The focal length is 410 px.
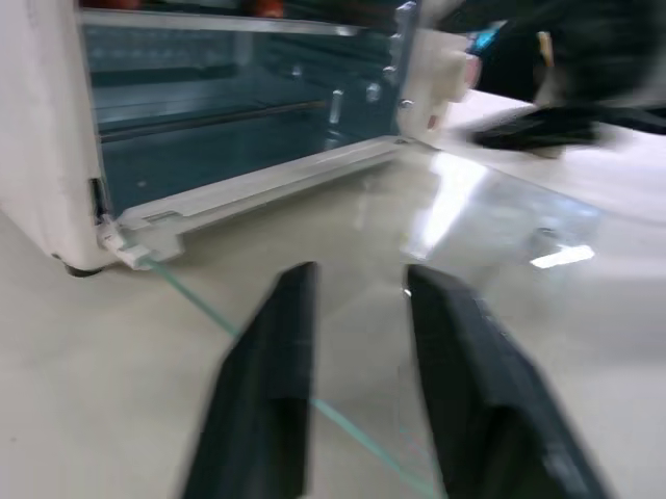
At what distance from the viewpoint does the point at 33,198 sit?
0.19 meters

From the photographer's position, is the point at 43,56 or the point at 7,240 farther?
the point at 7,240

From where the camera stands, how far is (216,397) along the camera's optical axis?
6.2cm

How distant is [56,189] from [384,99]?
0.28 m

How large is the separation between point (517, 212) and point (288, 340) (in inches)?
12.13

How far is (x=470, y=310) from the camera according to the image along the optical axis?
74 millimetres

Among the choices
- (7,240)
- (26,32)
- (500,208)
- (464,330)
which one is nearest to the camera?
(464,330)

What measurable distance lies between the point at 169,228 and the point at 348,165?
160 millimetres

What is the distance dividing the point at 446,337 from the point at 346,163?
25.0 cm

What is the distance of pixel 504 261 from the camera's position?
10.45 inches

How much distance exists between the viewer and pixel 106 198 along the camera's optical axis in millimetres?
178

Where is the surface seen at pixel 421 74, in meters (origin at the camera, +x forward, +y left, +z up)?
(0.352, -0.077, 0.153)

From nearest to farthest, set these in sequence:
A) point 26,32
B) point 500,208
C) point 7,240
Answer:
point 26,32 → point 7,240 → point 500,208

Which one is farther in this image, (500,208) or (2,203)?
(500,208)

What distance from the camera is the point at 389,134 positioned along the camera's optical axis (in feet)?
1.24

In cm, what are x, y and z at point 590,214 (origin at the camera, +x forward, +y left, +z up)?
(34.4, -21.8, 3.1)

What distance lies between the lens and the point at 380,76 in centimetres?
36.1

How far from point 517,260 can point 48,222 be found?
26.6 centimetres

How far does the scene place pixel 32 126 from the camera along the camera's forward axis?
159mm

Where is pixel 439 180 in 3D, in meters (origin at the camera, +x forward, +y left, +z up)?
(0.367, -0.095, 0.063)

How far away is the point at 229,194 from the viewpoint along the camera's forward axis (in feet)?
0.70

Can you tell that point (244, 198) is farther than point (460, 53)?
No

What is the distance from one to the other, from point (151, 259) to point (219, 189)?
0.163 ft
